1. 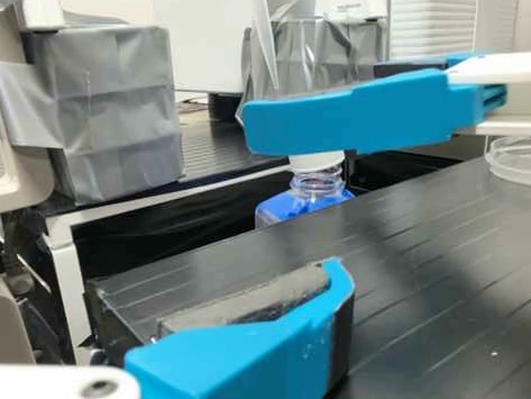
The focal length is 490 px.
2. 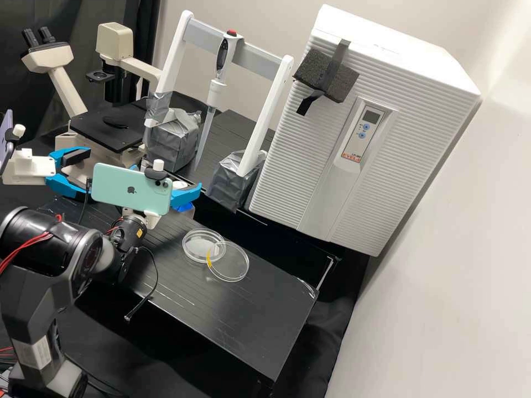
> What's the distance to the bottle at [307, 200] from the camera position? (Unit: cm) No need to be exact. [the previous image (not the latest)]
34 centimetres
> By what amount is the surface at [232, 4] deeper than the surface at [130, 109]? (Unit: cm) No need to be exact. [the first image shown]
22 centimetres
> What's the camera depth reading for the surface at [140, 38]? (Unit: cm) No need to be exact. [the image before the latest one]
34 centimetres
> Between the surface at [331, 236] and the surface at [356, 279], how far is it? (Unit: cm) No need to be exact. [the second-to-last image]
5 centimetres
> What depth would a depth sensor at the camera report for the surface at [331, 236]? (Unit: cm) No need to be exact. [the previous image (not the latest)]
27 centimetres
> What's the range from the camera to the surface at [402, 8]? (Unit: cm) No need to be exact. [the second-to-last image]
48 centimetres
